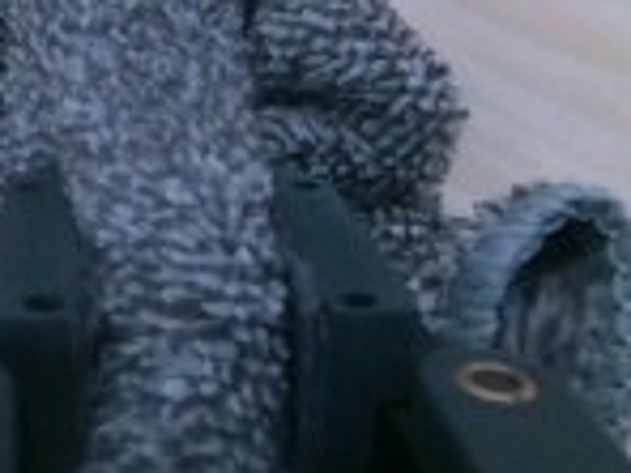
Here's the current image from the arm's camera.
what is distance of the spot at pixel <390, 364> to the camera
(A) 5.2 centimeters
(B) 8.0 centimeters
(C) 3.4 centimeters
(B) 8.0 centimeters
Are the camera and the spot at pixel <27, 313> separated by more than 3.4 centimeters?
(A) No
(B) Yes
(B) Yes
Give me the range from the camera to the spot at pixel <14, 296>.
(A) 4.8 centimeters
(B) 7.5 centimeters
(B) 7.5 centimeters
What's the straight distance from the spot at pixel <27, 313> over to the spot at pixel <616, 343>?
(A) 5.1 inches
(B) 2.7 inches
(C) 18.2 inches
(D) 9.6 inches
(B) 2.7 inches
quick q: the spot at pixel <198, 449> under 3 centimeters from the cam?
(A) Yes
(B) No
(B) No
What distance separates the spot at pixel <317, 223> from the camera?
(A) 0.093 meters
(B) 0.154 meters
(A) 0.093 meters
